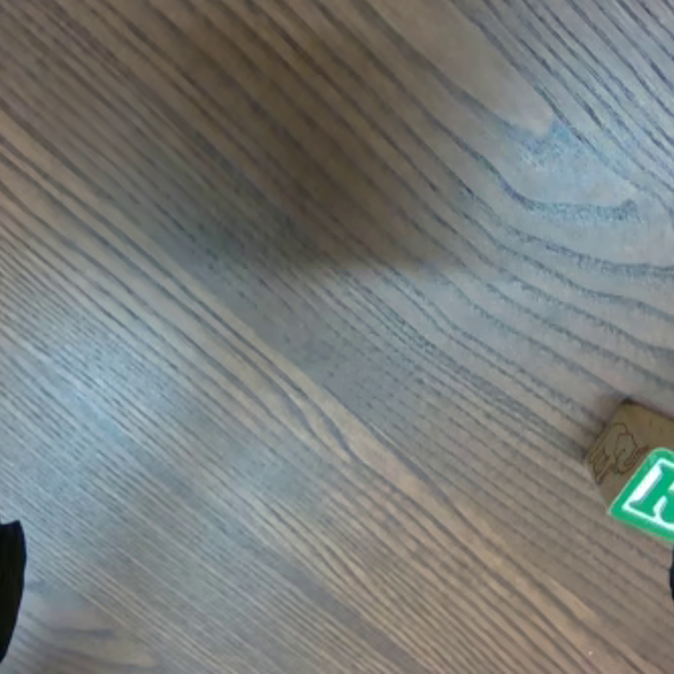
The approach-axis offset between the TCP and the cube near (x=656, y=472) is 0.10 metres.
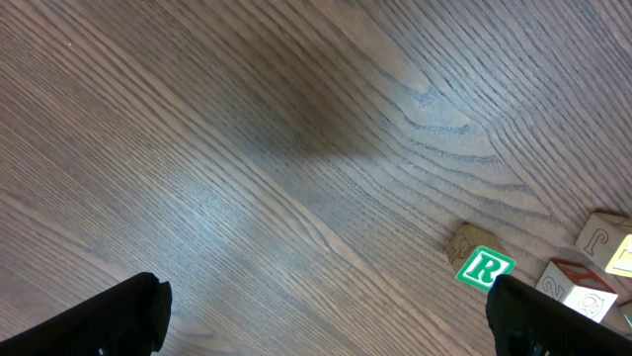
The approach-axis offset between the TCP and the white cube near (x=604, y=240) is 0.10 metres.
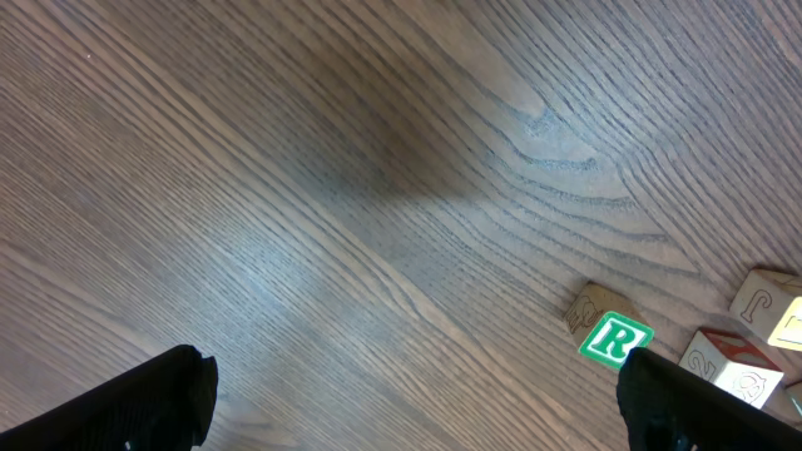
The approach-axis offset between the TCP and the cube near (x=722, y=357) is 0.10 metres.
